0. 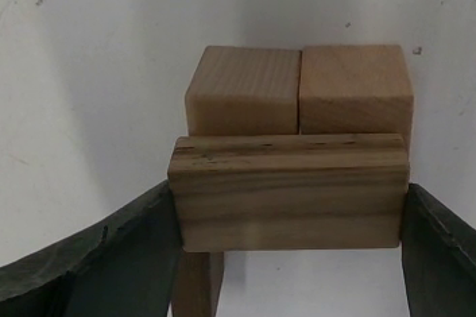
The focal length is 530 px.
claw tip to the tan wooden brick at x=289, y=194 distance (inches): 0.7
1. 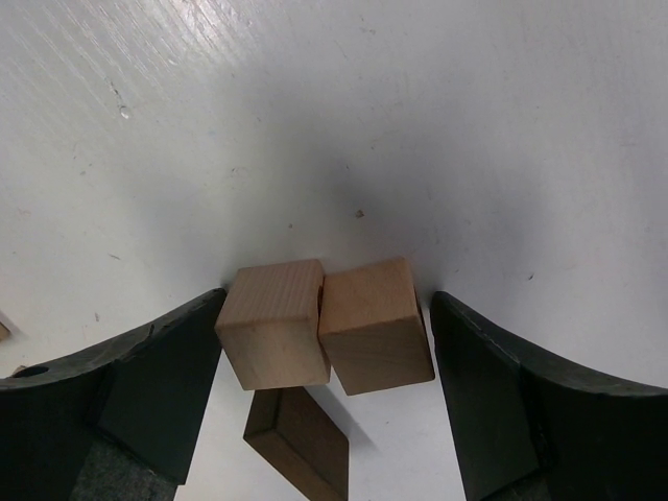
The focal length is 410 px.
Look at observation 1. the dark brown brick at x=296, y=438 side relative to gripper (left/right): left
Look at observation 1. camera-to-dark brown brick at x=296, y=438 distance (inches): 6.2
